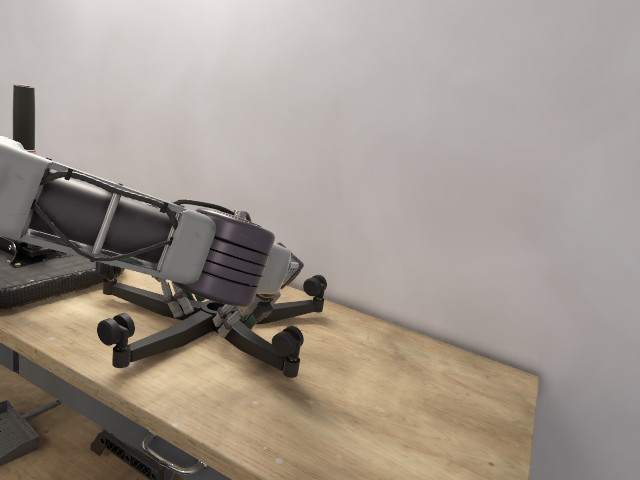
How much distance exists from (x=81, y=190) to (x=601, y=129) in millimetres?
1051

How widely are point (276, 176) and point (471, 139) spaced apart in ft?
1.917

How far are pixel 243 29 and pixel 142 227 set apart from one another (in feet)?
3.611

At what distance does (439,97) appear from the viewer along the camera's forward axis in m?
1.179

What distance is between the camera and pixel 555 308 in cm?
114.3

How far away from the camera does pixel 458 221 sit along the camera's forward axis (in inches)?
47.71

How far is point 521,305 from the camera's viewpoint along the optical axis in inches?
46.36

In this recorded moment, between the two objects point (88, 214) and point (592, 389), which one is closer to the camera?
point (88, 214)

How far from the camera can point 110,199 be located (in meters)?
0.480

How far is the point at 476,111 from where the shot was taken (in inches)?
45.07

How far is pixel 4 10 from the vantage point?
188.4 centimetres

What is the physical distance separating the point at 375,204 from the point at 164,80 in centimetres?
85.1

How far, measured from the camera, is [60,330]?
1.029m

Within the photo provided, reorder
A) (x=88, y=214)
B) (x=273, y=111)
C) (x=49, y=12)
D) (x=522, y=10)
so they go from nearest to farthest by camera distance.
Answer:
(x=88, y=214), (x=522, y=10), (x=273, y=111), (x=49, y=12)

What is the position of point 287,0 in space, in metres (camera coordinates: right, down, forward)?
(-0.092, -0.677, 1.319)

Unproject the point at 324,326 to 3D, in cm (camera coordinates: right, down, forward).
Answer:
(1.2, 23.3, 125.6)

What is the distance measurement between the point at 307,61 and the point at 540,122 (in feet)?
2.106

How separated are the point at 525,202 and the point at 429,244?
260mm

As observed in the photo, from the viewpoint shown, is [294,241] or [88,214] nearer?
[88,214]

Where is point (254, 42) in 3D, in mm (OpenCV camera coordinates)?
(-195, -589, 1391)

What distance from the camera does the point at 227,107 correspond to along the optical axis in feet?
4.843

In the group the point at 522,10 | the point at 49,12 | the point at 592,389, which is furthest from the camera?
the point at 49,12

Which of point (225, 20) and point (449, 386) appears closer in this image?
point (449, 386)
